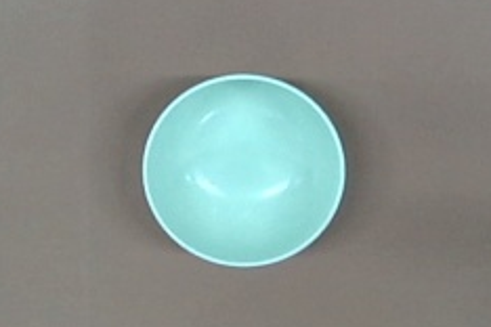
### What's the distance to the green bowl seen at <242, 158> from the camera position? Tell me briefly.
Looks like 58.8 cm.

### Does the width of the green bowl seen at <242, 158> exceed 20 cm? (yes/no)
no

